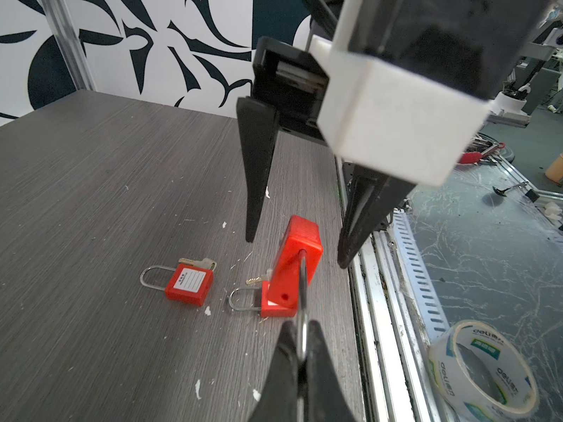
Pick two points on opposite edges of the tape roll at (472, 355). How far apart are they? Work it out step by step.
Physical size ≈ 9.7 cm
Edge pixels: (450, 404), (516, 350)
Size in the image = √((516 - 450)² + (404 - 350)²) = 85 px
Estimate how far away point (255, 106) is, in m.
0.115
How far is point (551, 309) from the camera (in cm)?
38.0
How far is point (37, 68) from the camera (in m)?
0.566
